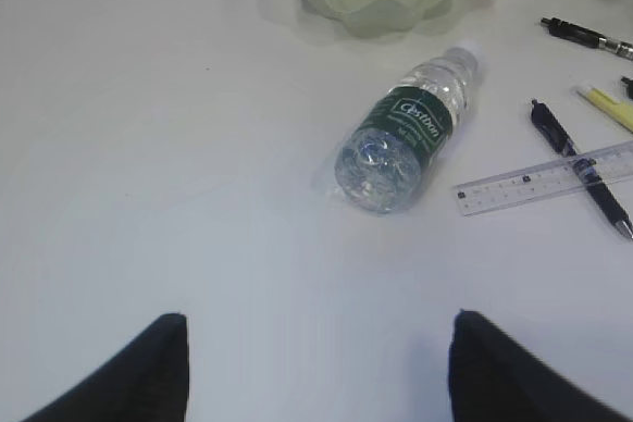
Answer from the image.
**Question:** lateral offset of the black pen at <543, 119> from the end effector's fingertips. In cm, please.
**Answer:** 18.9 cm right.

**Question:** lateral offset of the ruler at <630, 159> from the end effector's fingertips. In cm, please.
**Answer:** 24.3 cm right.

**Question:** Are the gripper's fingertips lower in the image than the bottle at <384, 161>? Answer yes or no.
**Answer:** Yes.

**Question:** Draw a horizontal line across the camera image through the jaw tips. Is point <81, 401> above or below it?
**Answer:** Below.

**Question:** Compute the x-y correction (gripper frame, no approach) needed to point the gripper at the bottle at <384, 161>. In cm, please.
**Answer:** 4.9 cm right, then 3.1 cm down.

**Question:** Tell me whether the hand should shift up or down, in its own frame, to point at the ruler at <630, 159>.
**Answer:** Down.

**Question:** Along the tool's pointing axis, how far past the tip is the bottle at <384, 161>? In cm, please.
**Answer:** 26.3 cm.

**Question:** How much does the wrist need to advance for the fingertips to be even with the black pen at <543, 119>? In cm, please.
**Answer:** 34.3 cm.

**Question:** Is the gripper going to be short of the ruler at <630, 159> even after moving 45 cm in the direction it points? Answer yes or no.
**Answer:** No.

